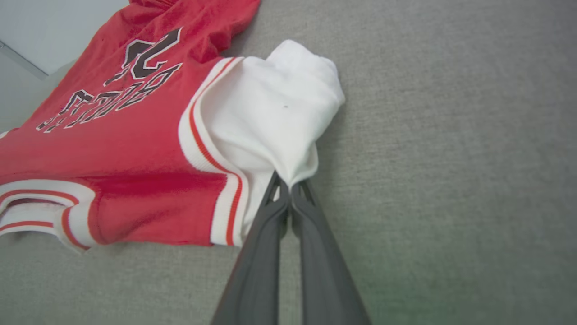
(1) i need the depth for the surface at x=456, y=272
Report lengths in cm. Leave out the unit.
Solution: 9
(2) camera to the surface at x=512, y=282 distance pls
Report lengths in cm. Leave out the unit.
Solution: 8
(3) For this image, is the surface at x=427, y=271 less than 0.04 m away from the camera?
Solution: no
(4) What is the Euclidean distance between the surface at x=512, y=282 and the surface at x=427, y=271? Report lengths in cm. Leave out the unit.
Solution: 3
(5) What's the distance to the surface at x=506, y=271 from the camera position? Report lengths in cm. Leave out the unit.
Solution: 8
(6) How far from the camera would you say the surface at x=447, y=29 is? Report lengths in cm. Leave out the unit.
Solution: 15
